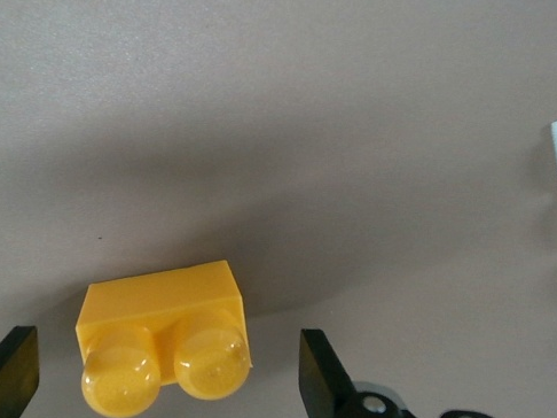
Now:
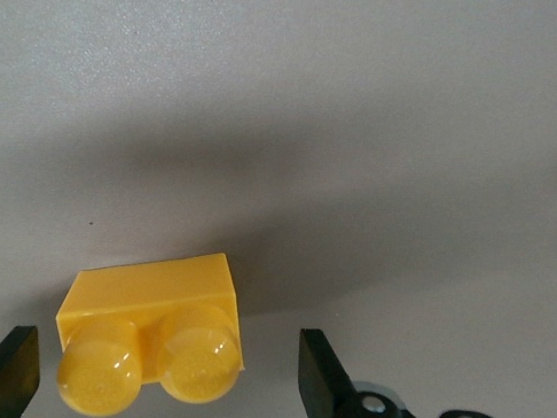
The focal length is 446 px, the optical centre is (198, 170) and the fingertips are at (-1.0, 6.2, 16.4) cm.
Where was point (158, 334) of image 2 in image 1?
[172, 338]
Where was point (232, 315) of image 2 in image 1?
[239, 316]
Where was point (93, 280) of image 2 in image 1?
[105, 291]
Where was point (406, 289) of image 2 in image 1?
[395, 285]
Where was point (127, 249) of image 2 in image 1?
[135, 260]
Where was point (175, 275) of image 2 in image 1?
[183, 282]
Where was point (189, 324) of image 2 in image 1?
[201, 327]
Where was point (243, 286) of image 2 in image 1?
[246, 289]
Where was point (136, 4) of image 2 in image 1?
[137, 32]
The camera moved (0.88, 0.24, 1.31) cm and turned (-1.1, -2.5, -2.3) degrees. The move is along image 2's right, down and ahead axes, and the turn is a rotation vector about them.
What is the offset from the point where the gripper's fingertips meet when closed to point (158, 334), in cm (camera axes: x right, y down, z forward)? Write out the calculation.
In image 1: (172, 338)
Lens distortion: small
Corrected for the turn = (172, 338) rotated by (1.1, 2.5, 2.3) degrees = (185, 327)
Parallax in x = 185 - 158 = 27 px
Pixels from centre = 185 - 198 = -13 px
Depth = (focal length * move right - pixels from centre * move ahead) / parallax = (446 * 0.88 - (-13) * 1.31) / 27 = (392.48 - (-17.03)) / 27 = 409.51 / 27 = 15.2 cm
Right of the camera = (x - centre x) * depth / focal length = (158 - 198) * 15.2 / 446 = -1.4 cm
Down from the camera = (y - centre y) * depth / focal length = (334 - 170) * 15.2 / 446 = 5.6 cm
Offset = (right, down, depth) - fingertips = (-1.4, 5.6, 15.2) - (-1.0, 6.2, 16.4) = (-0.4, -0.6, -1.2) cm
Would the fingertips close on that exact spot? yes
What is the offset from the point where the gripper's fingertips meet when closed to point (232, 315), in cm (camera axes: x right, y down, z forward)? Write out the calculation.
In image 1: (239, 316)
Lens distortion: small
Corrected for the turn = (239, 316) rotated by (1.1, 2.5, 2.3) degrees = (253, 309)
Parallax in x = 253 - 232 = 21 px
Pixels from centre = 253 - 198 = 55 px
Depth = (focal length * move right - pixels from centre * move ahead) / parallax = (446 * 0.88 - 55 * 1.31) / 21 = (392.48 - 72.05) / 21 = 320.43 / 21 = 15.3 cm
Right of the camera = (x - centre x) * depth / focal length = (232 - 198) * 15.3 / 446 = 1.2 cm
Down from the camera = (y - centre y) * depth / focal length = (315 - 170) * 15.3 / 446 = 5.0 cm
Offset = (right, down, depth) - fingertips = (1.2, 5.0, 15.3) - (-1.0, 6.2, 16.4) = (2.2, -1.2, -1.1) cm
Would the fingertips close on that exact spot? maybe
